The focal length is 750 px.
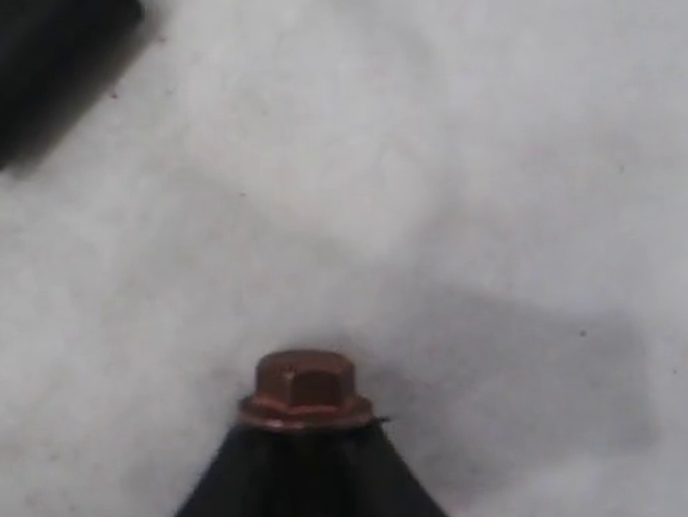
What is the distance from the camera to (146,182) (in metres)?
0.125

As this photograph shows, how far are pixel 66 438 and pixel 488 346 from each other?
7.4 cm

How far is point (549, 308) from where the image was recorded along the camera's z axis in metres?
0.137

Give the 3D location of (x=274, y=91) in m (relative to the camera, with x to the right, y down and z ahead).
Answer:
(-0.012, -0.028, 0.128)

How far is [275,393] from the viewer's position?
0.111m

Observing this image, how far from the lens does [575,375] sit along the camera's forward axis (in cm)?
13.8

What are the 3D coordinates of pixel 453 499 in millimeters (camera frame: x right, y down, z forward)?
(19, 42, 134)

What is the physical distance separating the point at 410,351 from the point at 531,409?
24 millimetres

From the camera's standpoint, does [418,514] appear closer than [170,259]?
Yes

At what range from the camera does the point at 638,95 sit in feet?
0.455

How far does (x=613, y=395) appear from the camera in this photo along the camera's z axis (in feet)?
0.456

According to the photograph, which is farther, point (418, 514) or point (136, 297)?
point (136, 297)

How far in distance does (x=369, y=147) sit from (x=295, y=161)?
1.3cm

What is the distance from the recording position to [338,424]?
0.349 ft

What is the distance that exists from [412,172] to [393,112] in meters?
0.011

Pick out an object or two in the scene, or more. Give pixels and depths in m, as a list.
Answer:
- bolt (305, 387): 0.109 m

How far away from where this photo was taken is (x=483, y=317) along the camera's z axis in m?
0.135

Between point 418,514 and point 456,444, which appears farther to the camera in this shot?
point 456,444
